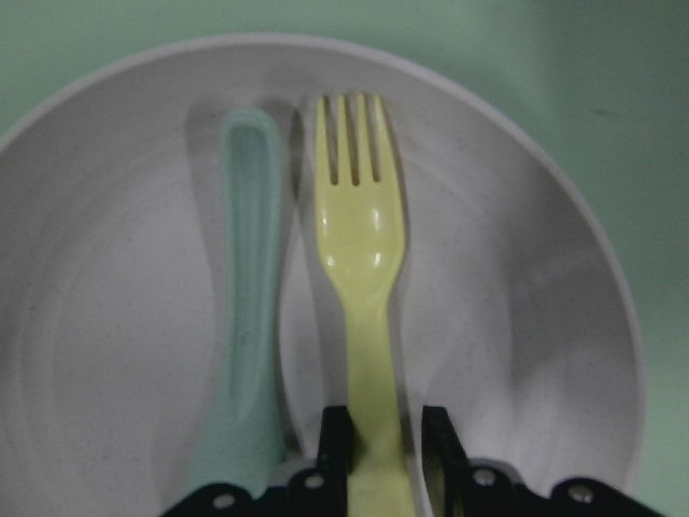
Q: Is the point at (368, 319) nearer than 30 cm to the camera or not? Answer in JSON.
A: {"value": true}
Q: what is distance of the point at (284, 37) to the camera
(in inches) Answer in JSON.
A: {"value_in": 4.8}
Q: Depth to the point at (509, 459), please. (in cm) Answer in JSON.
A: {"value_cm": 15.9}
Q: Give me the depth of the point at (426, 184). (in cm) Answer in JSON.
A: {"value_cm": 14.5}
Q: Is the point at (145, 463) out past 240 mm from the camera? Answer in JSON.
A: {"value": false}
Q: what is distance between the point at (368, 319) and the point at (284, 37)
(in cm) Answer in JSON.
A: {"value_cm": 7.9}
